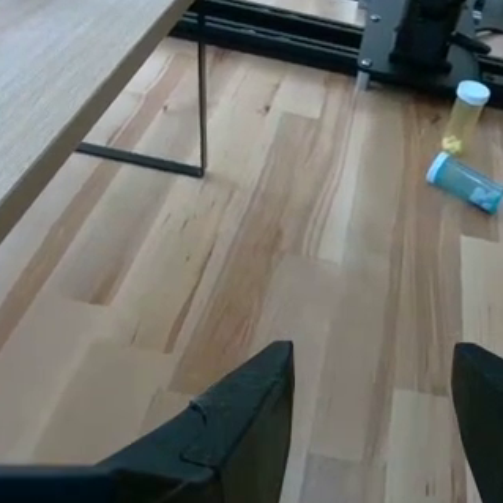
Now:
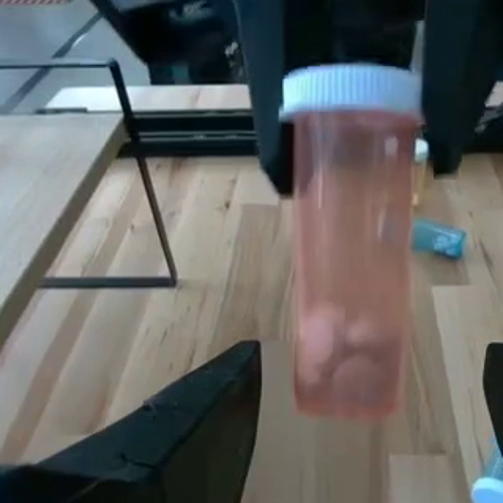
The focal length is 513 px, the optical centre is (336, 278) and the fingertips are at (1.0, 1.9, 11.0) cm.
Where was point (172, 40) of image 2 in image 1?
out of view
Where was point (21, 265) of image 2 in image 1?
[65, 116]
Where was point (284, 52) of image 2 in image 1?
out of view
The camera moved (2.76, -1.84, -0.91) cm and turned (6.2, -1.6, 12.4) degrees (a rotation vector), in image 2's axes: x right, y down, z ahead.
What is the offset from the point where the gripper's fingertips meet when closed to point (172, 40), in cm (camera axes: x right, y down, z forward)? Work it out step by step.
Same point in image 1: out of view, so can't triangulate
Depth ≈ 18.2 cm
Right of the camera ≈ -5.9 cm
Down from the camera ≈ -8.6 cm
From the fingertips = (right, down, depth) - fingertips = (-5.9, -8.6, 18.2) - (1.0, 1.9, 11.0) = (-6.9, -10.5, 7.2) cm
Would closing now pinch that exact spot? no
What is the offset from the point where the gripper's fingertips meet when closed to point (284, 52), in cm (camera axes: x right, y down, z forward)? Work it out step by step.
Same point in image 1: out of view, so can't triangulate
Depth ≈ 11.6 cm
Right of the camera = (x - centre x) × depth / focal length = (284 - 336) × 11.6 / 513 = -1.2 cm
Down from the camera = (y - centre y) × depth / focal length = (52 - 278) × 11.6 / 513 = -5.1 cm
From the fingertips = (right, down, depth) - fingertips = (-1.2, -5.1, 11.6) - (1.0, 1.9, 11.0) = (-2.2, -7.0, 0.6) cm
Would closing now pinch that exact spot? no
